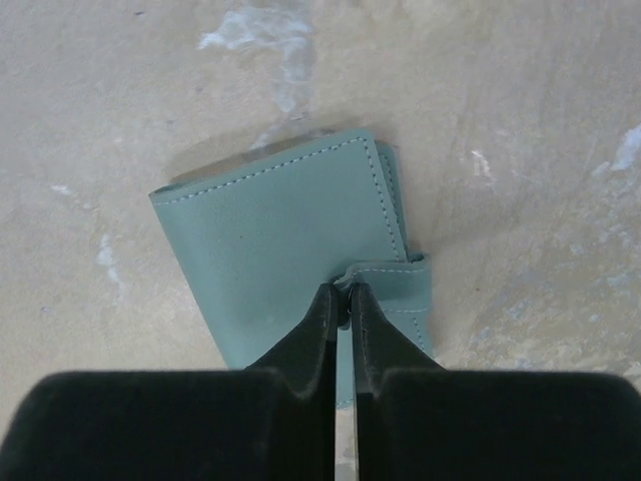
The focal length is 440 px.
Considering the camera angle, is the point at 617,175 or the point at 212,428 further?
the point at 617,175

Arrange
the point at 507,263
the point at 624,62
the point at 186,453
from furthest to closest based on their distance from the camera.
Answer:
the point at 507,263 → the point at 624,62 → the point at 186,453

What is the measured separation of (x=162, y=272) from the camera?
0.165 meters

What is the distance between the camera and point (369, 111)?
137 millimetres

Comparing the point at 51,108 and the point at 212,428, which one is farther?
the point at 51,108

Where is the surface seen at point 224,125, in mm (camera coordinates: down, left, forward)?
(-36, 30, 141)

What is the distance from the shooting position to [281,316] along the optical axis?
6.24 inches

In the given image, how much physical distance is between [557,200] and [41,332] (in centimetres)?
20.3

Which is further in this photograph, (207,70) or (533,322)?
(533,322)

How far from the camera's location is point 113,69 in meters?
0.135

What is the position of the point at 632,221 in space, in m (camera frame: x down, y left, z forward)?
(-0.007, -0.114, 0.150)

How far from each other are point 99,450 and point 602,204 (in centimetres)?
16.6

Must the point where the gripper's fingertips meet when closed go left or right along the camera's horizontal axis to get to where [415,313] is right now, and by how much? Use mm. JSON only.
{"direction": "right", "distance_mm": 27}

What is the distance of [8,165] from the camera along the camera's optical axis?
149mm

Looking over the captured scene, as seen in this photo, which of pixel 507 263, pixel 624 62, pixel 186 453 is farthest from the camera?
pixel 507 263

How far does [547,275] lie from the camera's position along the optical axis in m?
0.161

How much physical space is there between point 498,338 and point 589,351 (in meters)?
0.042

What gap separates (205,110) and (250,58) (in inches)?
0.85

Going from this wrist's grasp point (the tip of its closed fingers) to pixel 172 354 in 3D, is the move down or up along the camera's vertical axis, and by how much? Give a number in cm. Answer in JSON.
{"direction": "down", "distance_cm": 2.9}

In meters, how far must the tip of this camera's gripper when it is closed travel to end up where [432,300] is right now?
0.036

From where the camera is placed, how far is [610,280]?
0.161 m

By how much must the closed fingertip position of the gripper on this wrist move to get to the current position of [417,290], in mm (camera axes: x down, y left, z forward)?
(0, -26, 6)

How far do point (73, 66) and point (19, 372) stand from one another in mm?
130

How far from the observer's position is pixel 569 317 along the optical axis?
0.553 feet

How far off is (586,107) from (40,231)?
0.190 metres

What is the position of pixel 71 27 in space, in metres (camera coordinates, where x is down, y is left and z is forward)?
(-0.061, 0.071, 0.130)

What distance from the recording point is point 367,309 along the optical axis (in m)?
0.114
